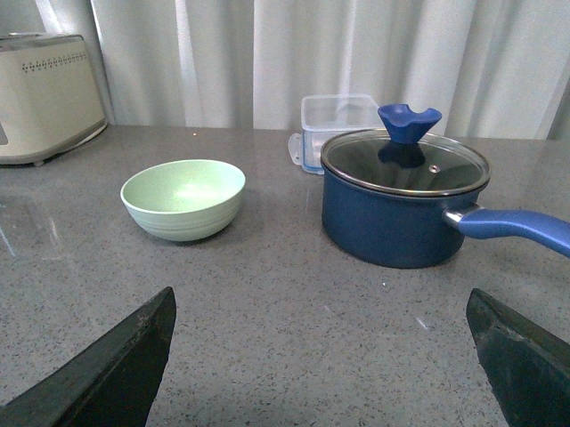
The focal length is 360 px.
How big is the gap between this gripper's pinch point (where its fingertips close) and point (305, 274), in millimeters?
243

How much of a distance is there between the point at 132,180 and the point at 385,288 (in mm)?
291

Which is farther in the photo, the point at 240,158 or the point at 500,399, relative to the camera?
the point at 240,158

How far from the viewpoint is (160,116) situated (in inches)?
30.11

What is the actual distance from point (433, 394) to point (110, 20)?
2.493 feet

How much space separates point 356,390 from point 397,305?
0.094 meters

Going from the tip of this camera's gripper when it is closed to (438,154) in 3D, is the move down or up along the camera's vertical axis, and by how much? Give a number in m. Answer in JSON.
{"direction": "up", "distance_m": 0.088}

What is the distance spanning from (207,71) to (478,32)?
50.3 centimetres

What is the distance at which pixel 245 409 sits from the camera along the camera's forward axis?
0.739 ft

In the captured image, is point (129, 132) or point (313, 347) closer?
point (313, 347)

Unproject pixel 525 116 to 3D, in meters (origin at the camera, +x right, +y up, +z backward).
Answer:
(0.464, 0.198, -0.681)

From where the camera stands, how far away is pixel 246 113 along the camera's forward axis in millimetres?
751

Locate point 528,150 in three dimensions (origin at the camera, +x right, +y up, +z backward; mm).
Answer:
(451, 125, -651)

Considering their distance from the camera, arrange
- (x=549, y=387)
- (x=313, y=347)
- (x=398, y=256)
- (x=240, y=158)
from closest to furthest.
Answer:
(x=549, y=387), (x=313, y=347), (x=398, y=256), (x=240, y=158)

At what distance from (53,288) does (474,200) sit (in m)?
0.391

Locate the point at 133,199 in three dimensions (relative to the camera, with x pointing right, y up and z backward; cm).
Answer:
(-16.4, 2.0, -38.2)

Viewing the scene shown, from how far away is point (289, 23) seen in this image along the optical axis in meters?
0.634

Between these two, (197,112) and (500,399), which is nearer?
(500,399)

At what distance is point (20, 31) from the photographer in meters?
0.684

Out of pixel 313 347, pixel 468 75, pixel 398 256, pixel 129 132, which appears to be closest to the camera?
pixel 313 347

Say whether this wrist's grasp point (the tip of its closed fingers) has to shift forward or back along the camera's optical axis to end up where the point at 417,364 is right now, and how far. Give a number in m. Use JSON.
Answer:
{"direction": "forward", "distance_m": 0.154}

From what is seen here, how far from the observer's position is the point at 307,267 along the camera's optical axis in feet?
1.150

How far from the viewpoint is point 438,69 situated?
25.21 inches

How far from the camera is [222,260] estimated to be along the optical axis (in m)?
0.359

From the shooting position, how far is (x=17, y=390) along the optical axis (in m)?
0.236

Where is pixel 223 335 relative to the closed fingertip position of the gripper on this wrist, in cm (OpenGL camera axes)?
(-5.6, -7.0, -17.6)
